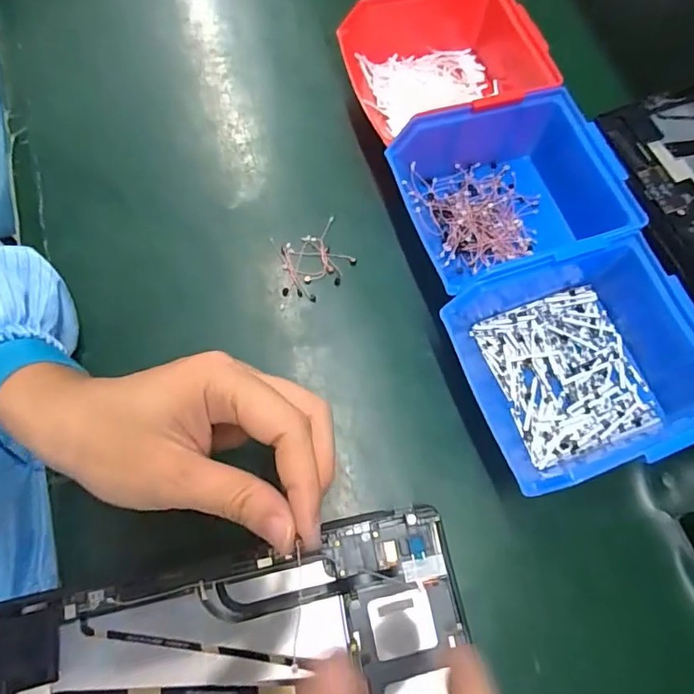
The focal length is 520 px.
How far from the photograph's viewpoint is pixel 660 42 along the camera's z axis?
2.070ft

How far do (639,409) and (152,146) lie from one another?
403 millimetres

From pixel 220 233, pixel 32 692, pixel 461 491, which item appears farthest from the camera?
pixel 220 233

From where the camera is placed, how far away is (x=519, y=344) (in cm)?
35.1

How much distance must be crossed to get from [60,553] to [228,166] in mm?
275

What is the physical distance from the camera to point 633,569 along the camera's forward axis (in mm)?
320

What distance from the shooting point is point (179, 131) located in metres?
0.404

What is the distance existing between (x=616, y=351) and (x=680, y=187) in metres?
0.129

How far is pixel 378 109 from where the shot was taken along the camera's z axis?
0.389 metres

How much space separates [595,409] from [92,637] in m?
0.314

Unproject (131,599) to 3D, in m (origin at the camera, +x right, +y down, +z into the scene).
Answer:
(-0.108, 0.126, 0.269)

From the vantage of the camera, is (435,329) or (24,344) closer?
(24,344)

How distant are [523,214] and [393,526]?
244mm

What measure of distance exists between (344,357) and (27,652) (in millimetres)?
222

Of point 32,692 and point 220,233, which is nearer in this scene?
point 32,692

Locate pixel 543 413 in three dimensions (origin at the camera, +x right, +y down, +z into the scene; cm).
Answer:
(12.9, 4.3, 33.7)

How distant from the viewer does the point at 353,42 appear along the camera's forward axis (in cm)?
39.3

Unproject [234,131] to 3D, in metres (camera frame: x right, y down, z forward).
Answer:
(-0.087, -0.168, 0.399)

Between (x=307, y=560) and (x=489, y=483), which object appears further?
(x=489, y=483)

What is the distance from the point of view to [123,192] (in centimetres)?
38.4

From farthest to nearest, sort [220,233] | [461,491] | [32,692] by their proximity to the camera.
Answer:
[220,233] → [461,491] → [32,692]

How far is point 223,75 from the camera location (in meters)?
0.418

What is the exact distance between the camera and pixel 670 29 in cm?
62.2
